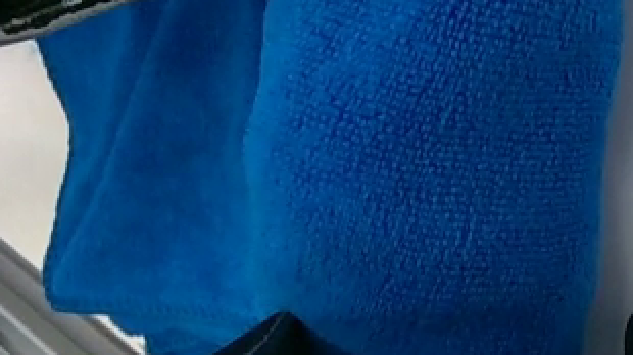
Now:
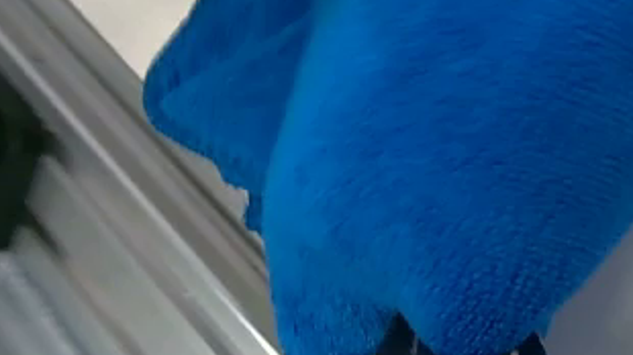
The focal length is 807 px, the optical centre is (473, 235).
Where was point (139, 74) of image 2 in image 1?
[13, 249]
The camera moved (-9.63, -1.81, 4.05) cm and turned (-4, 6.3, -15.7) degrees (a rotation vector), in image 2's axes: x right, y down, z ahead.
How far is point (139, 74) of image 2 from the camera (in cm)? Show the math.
In image 1: (13, 249)
Lens distortion: small
Corrected for the turn = (13, 249) rotated by (4, -6.3, 15.7) degrees = (-93, 44)
Parallax in x = -93 - 139 = -232 px
Pixels from centre = -93 - 473 = -566 px
Depth = (focal length * move right - pixels from centre * move ahead) / parallax = (807 * (-9.63) - (-566) * 4.05) / (-232) = (-7771.41 - (-2292.3)) / (-232) = -5479.11 / (-232) = 23.6 cm
